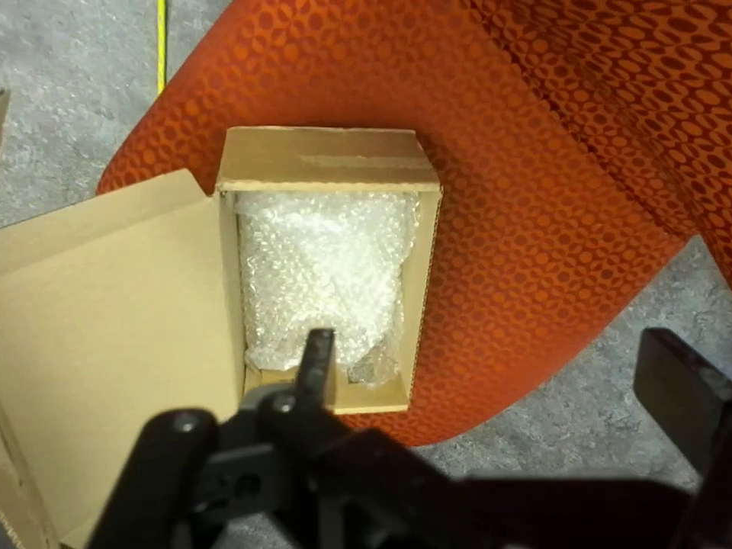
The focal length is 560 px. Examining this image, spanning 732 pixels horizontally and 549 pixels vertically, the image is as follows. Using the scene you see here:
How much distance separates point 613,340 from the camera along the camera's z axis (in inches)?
50.44

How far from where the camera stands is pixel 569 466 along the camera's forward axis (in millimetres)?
1450

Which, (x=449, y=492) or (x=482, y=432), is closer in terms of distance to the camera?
(x=449, y=492)

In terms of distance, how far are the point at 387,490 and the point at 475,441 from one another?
1.37 m

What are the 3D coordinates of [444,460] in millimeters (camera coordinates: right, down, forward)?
(197, 463, 1391)

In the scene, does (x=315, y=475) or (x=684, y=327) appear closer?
(x=315, y=475)

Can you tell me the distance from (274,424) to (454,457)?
137.3cm

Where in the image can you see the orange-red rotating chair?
(503, 283)

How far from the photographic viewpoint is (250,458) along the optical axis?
11.2cm

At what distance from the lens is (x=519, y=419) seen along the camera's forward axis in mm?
1358

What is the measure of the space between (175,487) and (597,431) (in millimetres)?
1496

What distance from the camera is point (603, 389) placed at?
1.34 meters

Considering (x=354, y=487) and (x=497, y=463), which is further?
(x=497, y=463)

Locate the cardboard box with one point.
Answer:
(332, 162)

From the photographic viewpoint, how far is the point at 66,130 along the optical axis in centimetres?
93.8

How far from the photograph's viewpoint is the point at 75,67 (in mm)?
895

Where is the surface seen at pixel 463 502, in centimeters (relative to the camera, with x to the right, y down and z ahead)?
(1.4, 3.2, 7.9)

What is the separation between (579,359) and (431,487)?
1316 mm

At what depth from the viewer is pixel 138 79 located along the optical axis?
915 millimetres
